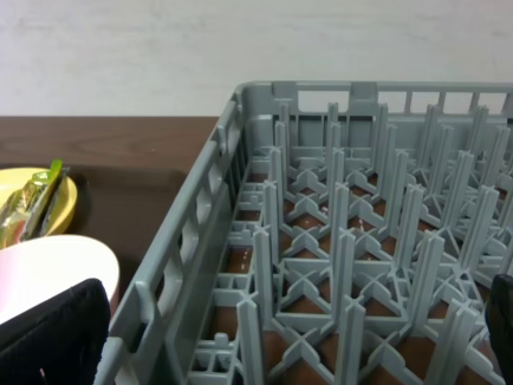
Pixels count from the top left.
[request] is the grey rack @ x=338, y=272 on the gripper's right side
Return a boolean.
[reply] true
[request] The white-pink bowl @ x=41, y=266 right of the gripper? Return a boolean.
[reply] false
[request] So how far away from us is the white-pink bowl @ x=41, y=266 in this picture?
[reply] 292 mm
[request] What's the approach-axis offset to the grey rack @ x=338, y=272 from the fingertips?
[reply] 126 mm
